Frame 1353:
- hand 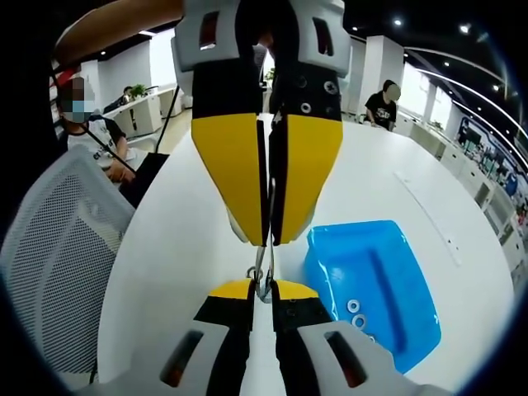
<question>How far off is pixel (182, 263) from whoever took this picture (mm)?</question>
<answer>around 181 mm</answer>
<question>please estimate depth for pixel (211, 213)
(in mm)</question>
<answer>around 243 mm</answer>
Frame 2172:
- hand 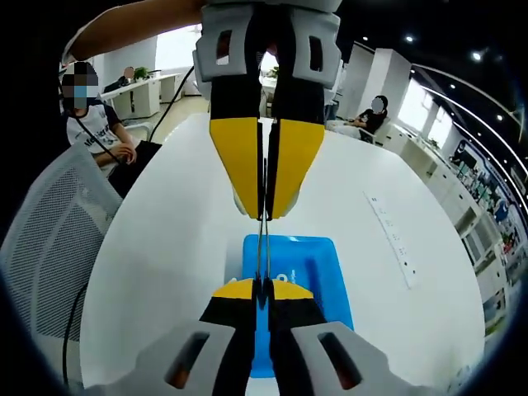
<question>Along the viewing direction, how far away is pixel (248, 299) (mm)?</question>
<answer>around 80 mm</answer>
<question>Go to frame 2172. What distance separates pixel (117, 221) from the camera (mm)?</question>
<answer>around 232 mm</answer>
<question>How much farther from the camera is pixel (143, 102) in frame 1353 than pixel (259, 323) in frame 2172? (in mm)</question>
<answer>2041 mm</answer>
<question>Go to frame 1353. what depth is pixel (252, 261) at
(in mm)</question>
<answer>around 192 mm</answer>
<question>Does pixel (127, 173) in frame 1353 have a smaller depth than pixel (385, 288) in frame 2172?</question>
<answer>no</answer>
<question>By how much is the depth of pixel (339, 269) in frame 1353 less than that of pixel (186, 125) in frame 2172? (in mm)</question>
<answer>374 mm</answer>
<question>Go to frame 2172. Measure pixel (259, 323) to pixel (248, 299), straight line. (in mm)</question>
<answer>around 138 mm</answer>
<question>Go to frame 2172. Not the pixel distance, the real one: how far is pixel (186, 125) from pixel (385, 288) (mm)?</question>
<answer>around 751 mm</answer>
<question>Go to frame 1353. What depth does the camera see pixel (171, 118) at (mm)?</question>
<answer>around 3344 mm</answer>
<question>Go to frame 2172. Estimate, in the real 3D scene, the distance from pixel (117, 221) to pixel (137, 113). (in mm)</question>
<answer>around 3602 mm</answer>
